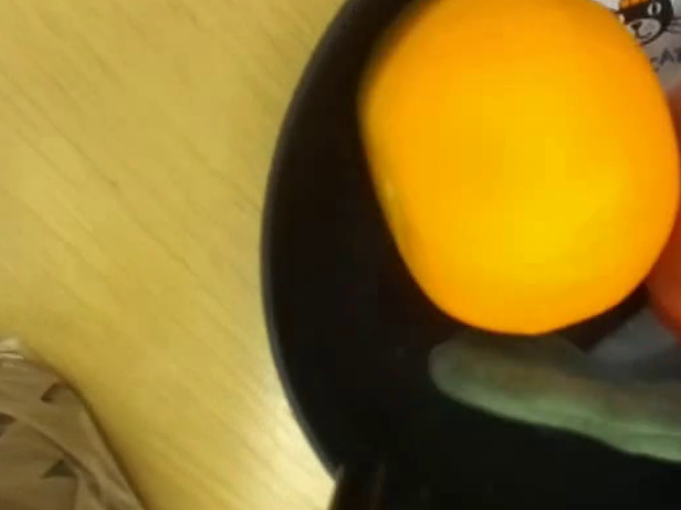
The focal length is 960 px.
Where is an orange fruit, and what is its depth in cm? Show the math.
Location: (510, 100)
Edges: (381, 203), (661, 94)
Size in the image = sqrt((661 - 381)^2 + (203 - 94)^2) = 300 px
Actual size: about 6.0 cm
Distance from the camera = focal length * actual size / size in the image = 960 * 6.0 / 300 = 19.2 cm
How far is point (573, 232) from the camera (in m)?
0.18
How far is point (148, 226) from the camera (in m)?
0.25
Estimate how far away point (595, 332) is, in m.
0.27
